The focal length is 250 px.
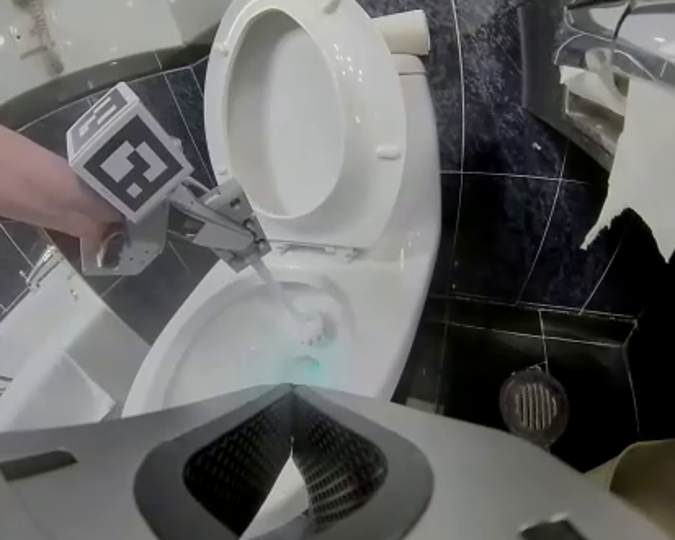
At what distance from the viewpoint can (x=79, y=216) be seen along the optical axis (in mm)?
124

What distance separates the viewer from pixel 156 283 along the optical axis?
552 millimetres

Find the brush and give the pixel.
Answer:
(316, 328)

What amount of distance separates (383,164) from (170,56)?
2.242 ft

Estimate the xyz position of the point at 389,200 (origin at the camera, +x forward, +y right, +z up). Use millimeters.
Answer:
(326, 72, 92)

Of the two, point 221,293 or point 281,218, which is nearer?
point 281,218

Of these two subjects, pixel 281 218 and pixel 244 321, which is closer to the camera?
pixel 281 218

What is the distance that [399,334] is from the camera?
309 millimetres

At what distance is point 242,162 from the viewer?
1.246ft

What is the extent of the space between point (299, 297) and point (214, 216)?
29.2 cm

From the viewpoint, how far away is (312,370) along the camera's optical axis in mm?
529

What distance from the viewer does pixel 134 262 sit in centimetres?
18.2

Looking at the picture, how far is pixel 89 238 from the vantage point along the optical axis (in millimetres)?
142

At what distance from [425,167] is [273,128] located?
27.3 centimetres

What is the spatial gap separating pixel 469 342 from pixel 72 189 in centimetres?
87.5

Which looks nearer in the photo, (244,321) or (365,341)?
(365,341)

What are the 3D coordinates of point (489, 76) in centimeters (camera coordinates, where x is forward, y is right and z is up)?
(37.5, 31.1, 36.4)

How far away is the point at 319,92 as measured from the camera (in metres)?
0.309
